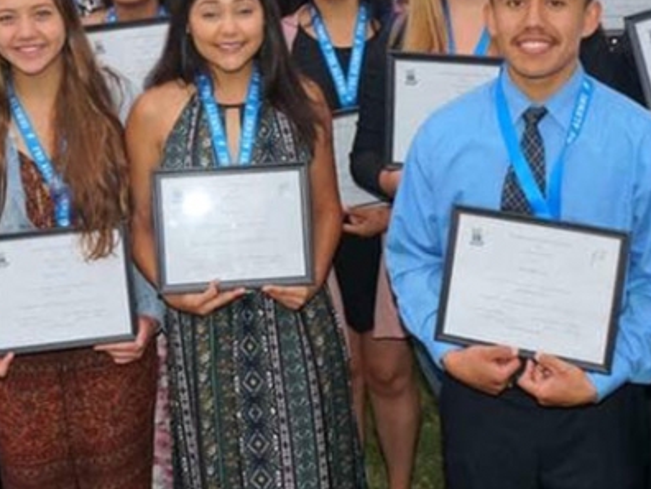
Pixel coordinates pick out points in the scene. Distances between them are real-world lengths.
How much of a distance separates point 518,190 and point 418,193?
0.24 metres

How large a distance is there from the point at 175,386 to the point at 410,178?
2.97 ft

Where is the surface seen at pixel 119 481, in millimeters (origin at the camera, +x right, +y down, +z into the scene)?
(-559, 642, 3527)

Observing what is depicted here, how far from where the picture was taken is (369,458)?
5260mm

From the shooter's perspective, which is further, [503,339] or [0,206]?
[0,206]

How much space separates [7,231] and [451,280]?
1180mm

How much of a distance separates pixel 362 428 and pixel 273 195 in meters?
2.07

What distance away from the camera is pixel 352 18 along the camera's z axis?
13.0 feet

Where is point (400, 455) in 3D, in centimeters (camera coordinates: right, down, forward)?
(25, 70, 435)

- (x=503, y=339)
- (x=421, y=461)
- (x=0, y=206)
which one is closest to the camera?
(x=503, y=339)

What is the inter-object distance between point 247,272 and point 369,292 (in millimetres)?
952

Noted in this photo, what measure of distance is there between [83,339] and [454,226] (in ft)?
3.45

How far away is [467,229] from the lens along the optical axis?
2729 millimetres

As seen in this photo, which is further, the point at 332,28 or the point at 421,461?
the point at 421,461

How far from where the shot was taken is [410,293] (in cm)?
297

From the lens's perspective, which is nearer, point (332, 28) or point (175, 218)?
point (175, 218)

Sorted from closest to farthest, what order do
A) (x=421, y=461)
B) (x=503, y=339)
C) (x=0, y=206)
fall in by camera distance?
(x=503, y=339) → (x=0, y=206) → (x=421, y=461)

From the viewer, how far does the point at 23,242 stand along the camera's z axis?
3168 mm

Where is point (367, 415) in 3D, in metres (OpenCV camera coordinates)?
(0.17, 0.68, 5.14)

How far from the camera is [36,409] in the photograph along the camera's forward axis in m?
3.38

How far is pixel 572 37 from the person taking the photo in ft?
9.20

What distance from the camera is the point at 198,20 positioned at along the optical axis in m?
3.22

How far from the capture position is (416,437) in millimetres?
4345
